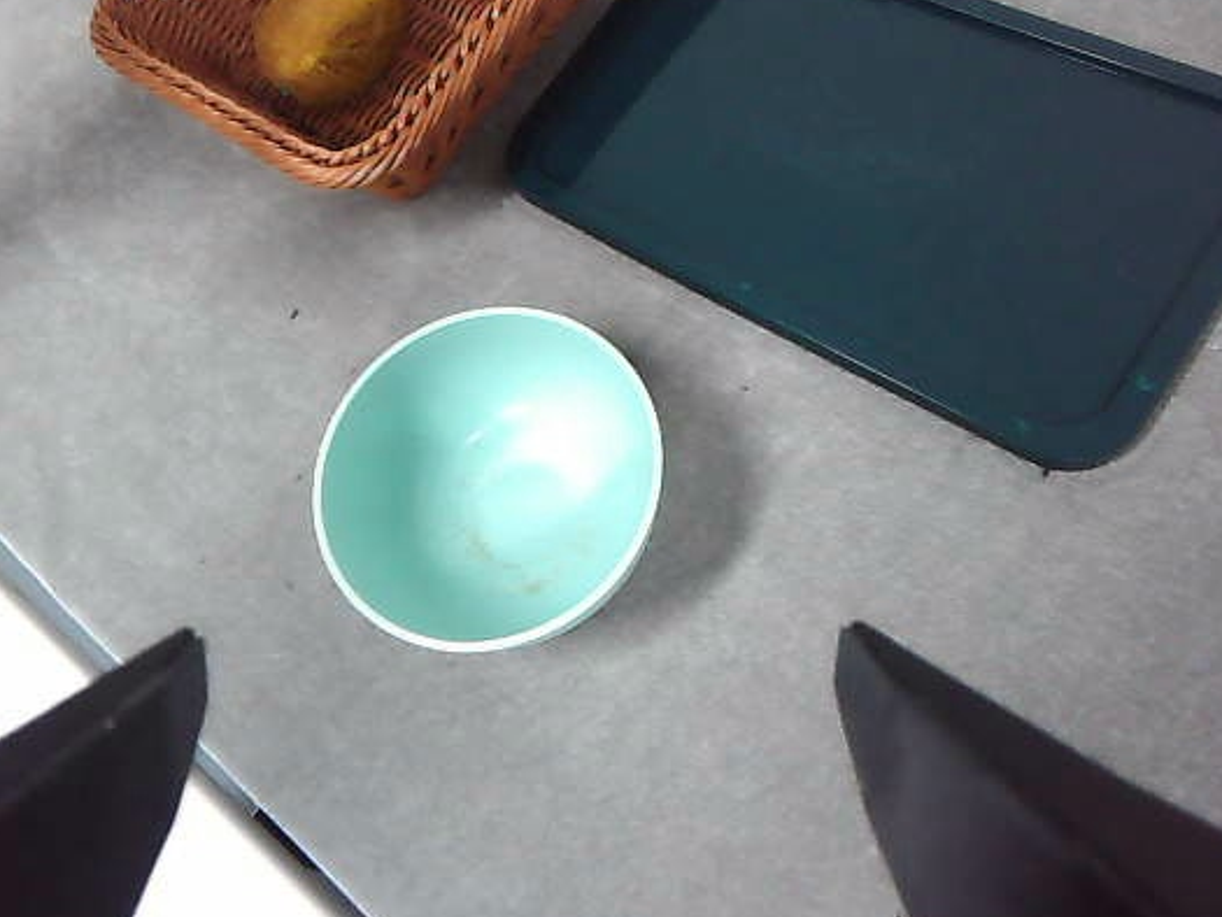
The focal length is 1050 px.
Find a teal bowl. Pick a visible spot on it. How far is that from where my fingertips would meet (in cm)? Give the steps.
Where the fingertips would meet: pixel (529, 660), depth ≈ 12.3 cm
Teal bowl: pixel (485, 475), depth ≈ 40.3 cm
Forward = object depth - fingertip depth = 40.3 - 12.3 = 28.0 cm
Right of the fingertips ≈ -1.5 cm
Down from the fingertips ≈ -0.4 cm
Distance = √(forward² + right² + down²) = √(28.0² + (-1.5)² + (-0.4)²) = 28.0 cm
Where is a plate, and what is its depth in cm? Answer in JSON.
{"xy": [878, 157], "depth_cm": 41.0}
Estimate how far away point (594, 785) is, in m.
0.35
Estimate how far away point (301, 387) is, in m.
0.45
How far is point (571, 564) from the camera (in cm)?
37.7
